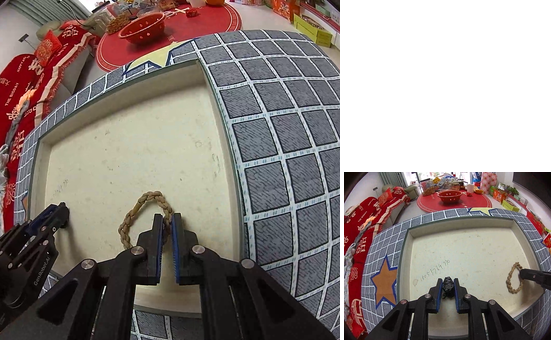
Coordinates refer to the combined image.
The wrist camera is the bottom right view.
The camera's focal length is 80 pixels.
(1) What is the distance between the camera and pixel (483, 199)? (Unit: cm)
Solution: It's 48.9 cm away.
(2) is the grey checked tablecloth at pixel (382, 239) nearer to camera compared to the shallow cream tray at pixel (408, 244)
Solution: no
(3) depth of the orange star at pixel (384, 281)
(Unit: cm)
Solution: The orange star at pixel (384, 281) sits about 14.6 cm away.
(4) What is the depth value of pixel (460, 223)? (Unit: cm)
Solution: The depth is 16.3 cm.
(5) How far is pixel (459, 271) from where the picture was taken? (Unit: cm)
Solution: About 13.6 cm from the camera.
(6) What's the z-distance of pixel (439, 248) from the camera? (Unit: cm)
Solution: About 16.1 cm.
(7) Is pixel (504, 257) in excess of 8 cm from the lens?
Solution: yes
